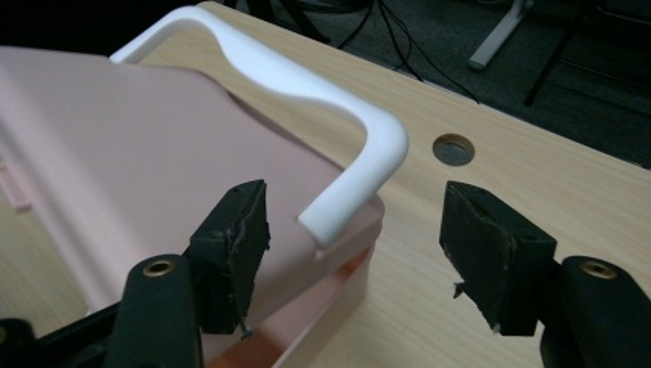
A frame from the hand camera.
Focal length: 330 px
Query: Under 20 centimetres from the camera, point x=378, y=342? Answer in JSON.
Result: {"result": false}
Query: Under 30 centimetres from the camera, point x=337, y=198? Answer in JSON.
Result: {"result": true}
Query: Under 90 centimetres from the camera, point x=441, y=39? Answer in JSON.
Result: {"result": false}
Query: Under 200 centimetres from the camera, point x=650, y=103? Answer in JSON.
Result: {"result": true}
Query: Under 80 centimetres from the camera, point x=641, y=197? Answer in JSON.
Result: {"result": true}
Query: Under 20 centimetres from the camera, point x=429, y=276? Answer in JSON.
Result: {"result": false}
